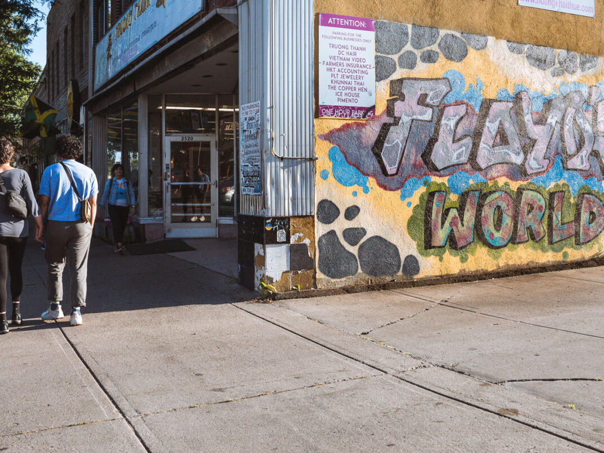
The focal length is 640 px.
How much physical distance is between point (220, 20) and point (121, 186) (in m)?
4.68

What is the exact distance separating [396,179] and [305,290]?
188 centimetres

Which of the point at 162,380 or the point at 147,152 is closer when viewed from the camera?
the point at 162,380

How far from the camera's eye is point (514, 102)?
8942 millimetres

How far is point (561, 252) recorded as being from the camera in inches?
373

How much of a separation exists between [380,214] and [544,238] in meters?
2.92

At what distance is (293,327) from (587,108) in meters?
6.39

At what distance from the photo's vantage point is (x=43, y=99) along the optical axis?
98.7ft

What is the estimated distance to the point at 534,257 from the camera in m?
9.19

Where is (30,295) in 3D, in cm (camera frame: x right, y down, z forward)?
(-330, 84, 772)

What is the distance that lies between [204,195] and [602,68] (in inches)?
308

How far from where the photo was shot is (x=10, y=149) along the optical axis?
596 cm

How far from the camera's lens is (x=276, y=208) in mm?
7287

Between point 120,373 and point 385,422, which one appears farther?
point 120,373

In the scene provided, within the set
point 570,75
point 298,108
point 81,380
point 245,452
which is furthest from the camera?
point 570,75

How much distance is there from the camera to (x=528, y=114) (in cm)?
908

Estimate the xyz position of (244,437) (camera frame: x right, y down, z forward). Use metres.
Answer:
(-0.32, 1.16, 3.49)

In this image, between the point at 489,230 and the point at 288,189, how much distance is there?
3115 mm

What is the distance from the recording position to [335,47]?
7573 millimetres

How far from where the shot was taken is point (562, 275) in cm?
898

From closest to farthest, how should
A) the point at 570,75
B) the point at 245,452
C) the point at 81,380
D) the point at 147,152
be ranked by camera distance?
the point at 245,452
the point at 81,380
the point at 570,75
the point at 147,152

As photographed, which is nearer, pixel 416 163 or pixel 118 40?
pixel 416 163

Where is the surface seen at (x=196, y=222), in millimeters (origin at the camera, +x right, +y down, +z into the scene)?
(-2229, -78, 13485)
